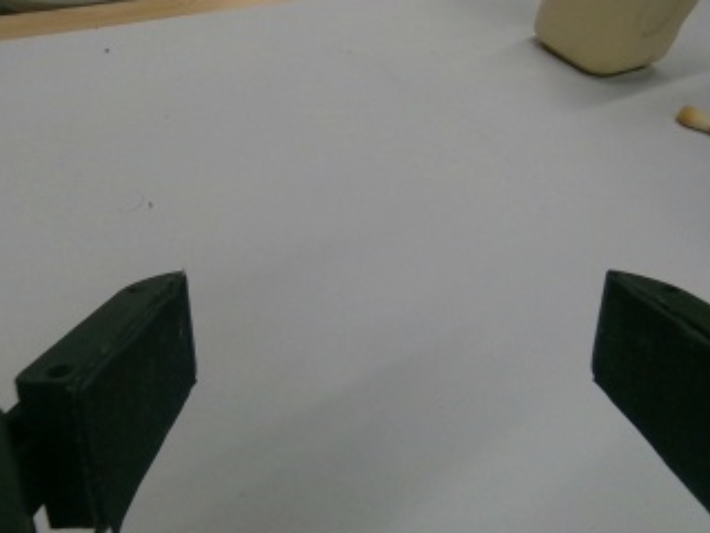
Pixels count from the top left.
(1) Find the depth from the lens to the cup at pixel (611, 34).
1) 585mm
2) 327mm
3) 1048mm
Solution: 2)
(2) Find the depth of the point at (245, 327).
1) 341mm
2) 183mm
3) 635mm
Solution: 2)
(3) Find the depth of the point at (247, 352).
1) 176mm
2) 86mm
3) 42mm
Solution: 1)
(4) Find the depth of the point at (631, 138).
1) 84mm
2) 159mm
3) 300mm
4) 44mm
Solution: 3)
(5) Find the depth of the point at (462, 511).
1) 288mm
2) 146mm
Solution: 2)
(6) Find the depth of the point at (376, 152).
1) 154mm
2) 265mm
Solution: 2)
